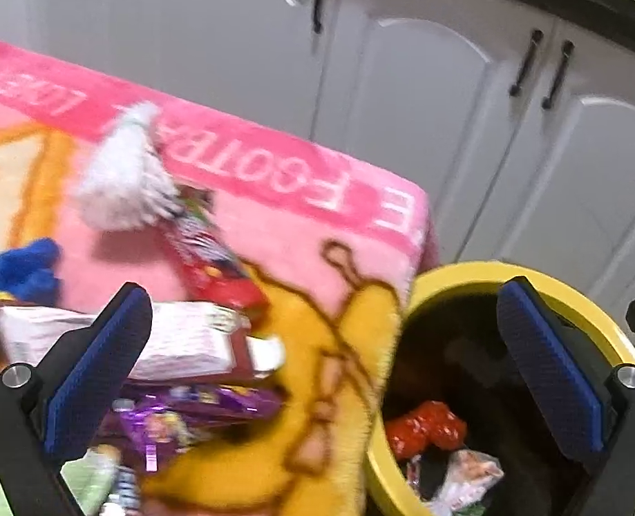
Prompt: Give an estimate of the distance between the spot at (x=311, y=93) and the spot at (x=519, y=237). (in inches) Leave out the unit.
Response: 20.8

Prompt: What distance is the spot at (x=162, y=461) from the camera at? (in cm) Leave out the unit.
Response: 16.5

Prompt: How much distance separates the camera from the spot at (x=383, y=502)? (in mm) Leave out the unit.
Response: 219

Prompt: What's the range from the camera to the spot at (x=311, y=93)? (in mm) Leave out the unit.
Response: 829

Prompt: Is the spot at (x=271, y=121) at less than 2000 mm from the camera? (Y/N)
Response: Y.

